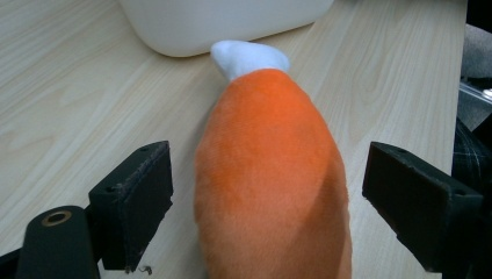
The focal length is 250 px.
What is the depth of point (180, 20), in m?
0.154
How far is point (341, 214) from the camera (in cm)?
10.6
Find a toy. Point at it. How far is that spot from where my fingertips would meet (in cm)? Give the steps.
Where the fingertips would meet: at (267, 156), depth ~ 11.4 cm
Toy: at (273, 186), depth ~ 10.1 cm
Ahead = object depth - fingertip depth = 10.1 - 11.4 = -1.3 cm
Right of the fingertips ~ 0.1 cm
Down from the fingertips ~ 1.1 cm
Straight-line distance = sqrt(ahead**2 + right**2 + down**2) = sqrt((-1.3)**2 + 0.1**2 + 1.1**2) = 1.7 cm
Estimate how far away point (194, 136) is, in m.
0.162
